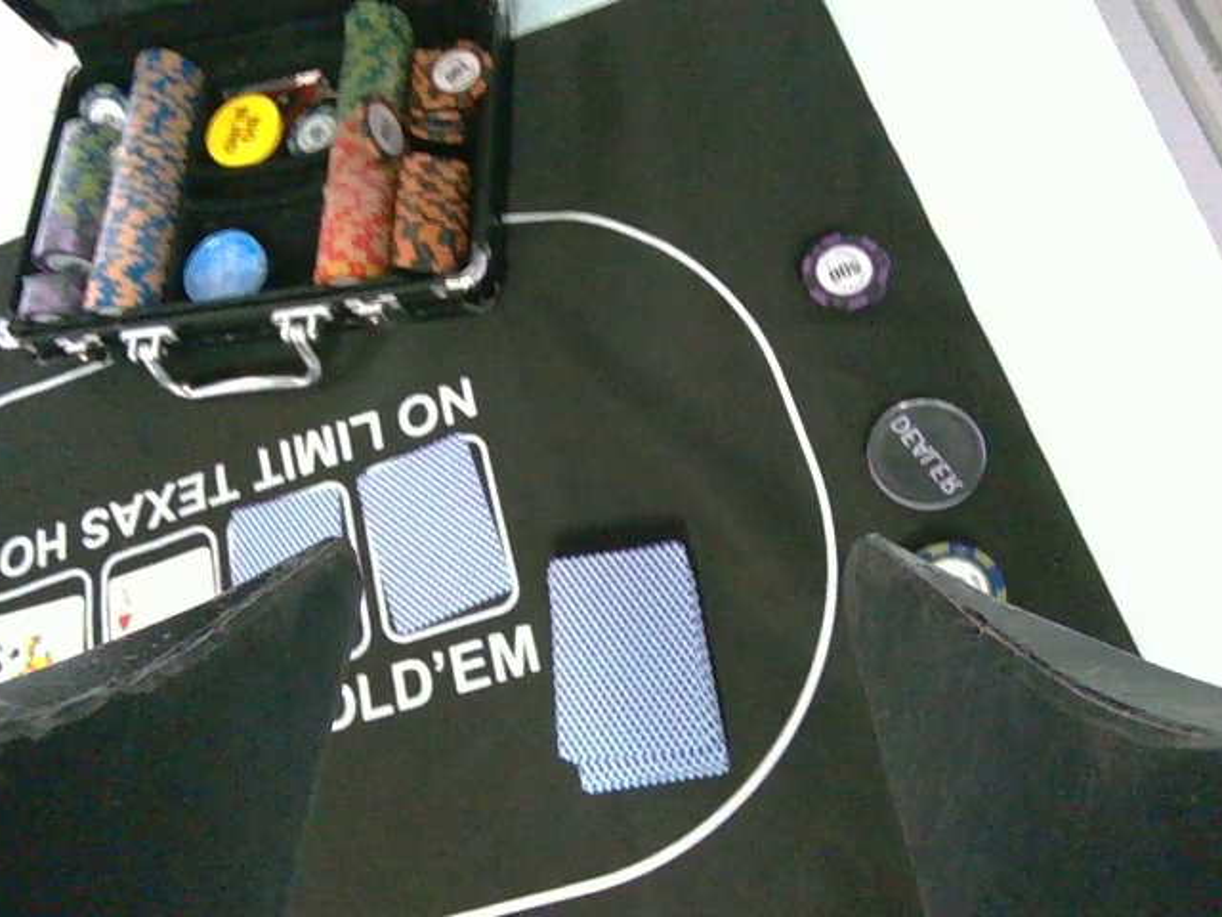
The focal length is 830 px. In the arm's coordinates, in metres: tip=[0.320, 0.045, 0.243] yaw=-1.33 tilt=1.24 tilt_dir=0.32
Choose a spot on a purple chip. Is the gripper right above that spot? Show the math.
Purple chip: at (846, 262)
Where the gripper would land: (730, 675)
Offset right in the picture ~ 0.070 m
Offset up in the picture ~ 0.193 m
Picture right, in the arm's axes = (cos(yaw), sin(yaw)) = (cos(-1.33), sin(-1.33)) = (0.238, -0.971)
Picture up, in the arm's axes = (-sin(yaw), cos(yaw)) = (0.971, 0.238)
Move = offset right * picture right + offset up * picture up = 0.070 * (0.238, -0.971) + 0.193 * (0.971, 0.238) = (0.204, -0.022) m
Target = tip + move = (0.320, 0.045) + (0.204, -0.022) = (0.524, 0.023) m
Length of the move = sqrt(0.204**2 + (-0.022)**2) = 0.205 m
Lined up (within 0.02 m)? 0.205 >= 0.02, so no
